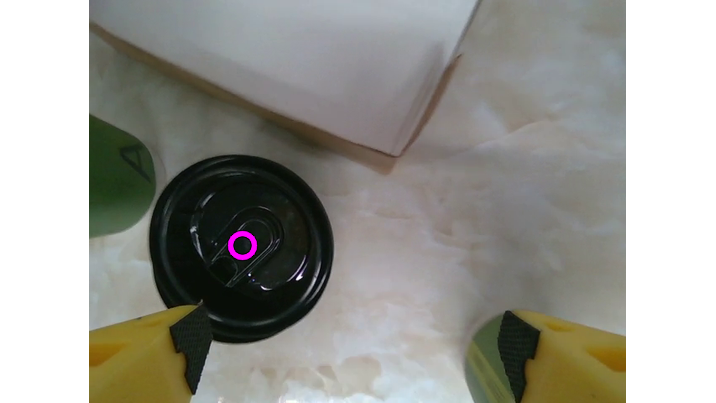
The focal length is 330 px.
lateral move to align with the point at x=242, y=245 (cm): left 6.0
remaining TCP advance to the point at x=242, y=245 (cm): 8.0
